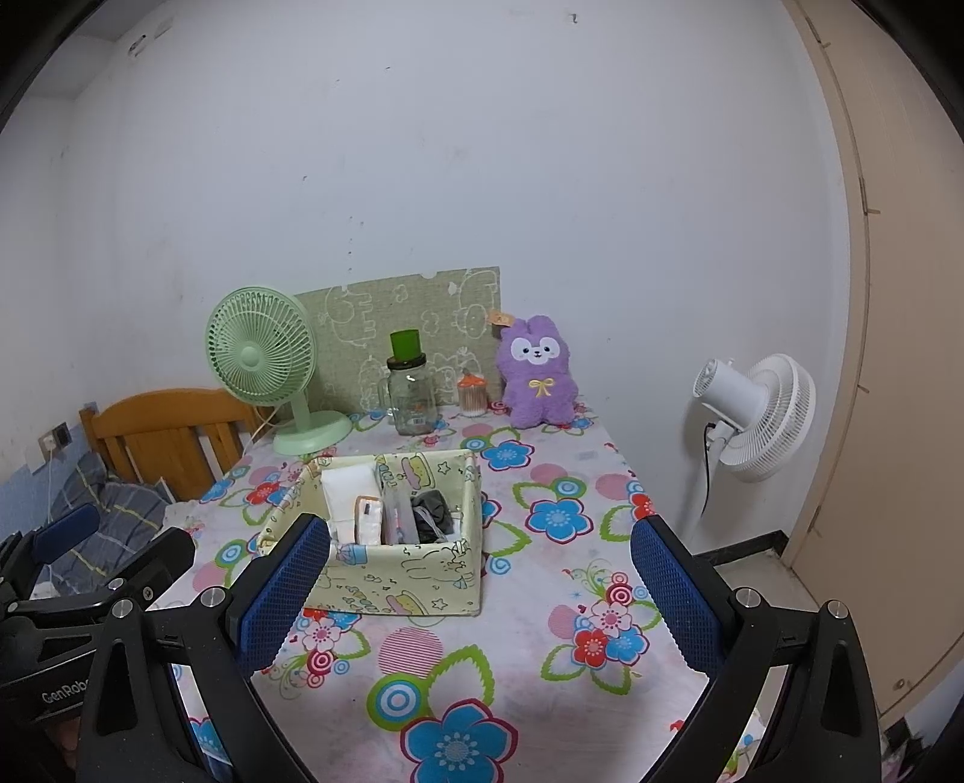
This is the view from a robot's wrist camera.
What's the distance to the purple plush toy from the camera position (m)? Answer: about 0.657m
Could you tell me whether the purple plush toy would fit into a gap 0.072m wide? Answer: no
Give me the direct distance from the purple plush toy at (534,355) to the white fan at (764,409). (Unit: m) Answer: about 0.487m
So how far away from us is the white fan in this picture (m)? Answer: about 0.581m
